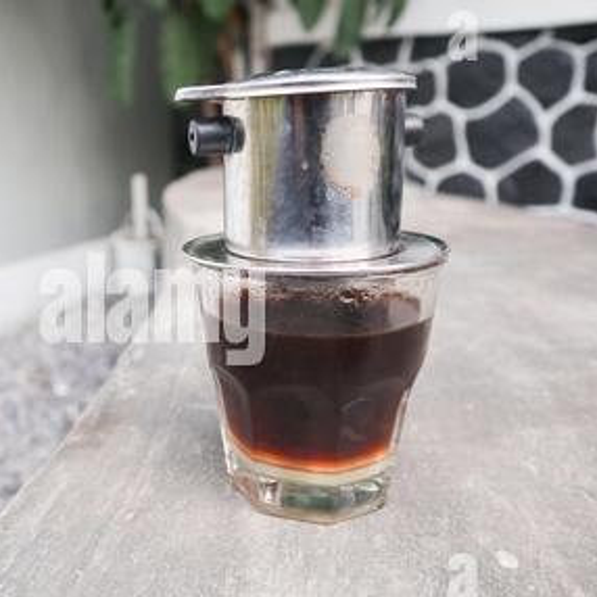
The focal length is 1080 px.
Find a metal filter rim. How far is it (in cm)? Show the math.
Position in the image: (378, 266)
Opposite edges: (184, 253), (447, 255)
Span in the image = sqrt((447 - 184)^2 + (255 - 253)^2) = 263 px
Real span: about 9.0 cm
Depth = focal length * real span / span in the image = 1080 * 9.0 / 263 = 37.0 cm
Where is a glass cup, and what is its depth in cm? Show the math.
Position in the image: (314, 380)
Opposite edges: (303, 518), (322, 276)
Span in the image = sqrt((322 - 303)^2 + (518 - 276)^2) = 243 px
Real span: about 8.4 cm
Depth = focal length * real span / span in the image = 1080 * 8.4 / 243 = 37.3 cm
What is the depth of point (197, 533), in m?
0.374
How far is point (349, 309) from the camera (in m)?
0.358
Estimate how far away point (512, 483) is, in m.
0.398
